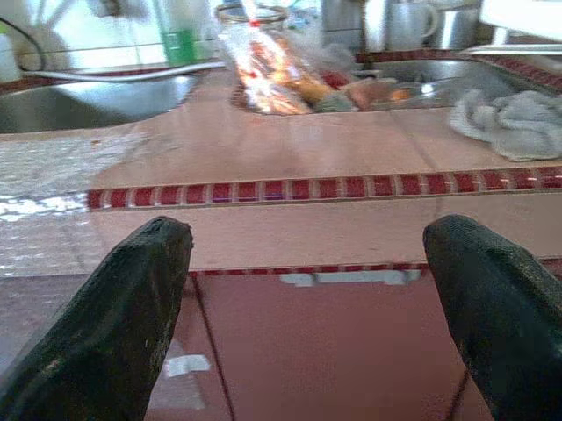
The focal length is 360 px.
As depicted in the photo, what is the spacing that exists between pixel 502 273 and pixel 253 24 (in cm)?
49.3

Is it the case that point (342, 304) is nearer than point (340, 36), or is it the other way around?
point (342, 304)

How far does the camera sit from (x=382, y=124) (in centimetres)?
34.5

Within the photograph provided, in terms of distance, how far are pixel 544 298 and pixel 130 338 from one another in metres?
0.073

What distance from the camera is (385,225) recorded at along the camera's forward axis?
25.7cm

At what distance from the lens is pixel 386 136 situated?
1.035ft

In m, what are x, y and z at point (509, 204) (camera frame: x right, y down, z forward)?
(0.160, -0.002, 0.245)

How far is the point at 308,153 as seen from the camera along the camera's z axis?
0.296m

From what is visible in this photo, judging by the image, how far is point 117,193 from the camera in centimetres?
26.5

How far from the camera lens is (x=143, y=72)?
0.691m

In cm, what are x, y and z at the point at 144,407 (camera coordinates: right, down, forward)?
(-2.8, 4.1, 7.2)

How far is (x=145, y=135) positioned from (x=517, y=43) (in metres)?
0.586

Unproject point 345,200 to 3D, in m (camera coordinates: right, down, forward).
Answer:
(0.045, -0.005, 0.245)

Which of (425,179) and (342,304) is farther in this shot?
(342,304)

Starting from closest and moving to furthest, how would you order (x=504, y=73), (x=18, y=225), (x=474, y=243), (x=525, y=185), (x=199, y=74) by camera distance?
(x=474, y=243) → (x=525, y=185) → (x=18, y=225) → (x=504, y=73) → (x=199, y=74)

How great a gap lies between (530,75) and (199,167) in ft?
1.592

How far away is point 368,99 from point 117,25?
22.42 inches

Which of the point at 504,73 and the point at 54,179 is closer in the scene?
the point at 54,179

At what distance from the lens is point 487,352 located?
7.2 cm

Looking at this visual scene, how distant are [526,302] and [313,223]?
19.7cm

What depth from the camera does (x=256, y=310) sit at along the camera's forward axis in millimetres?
404

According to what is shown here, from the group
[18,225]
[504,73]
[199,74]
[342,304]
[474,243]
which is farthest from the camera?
[199,74]

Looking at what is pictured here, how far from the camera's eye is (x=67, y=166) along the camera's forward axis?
0.311 m
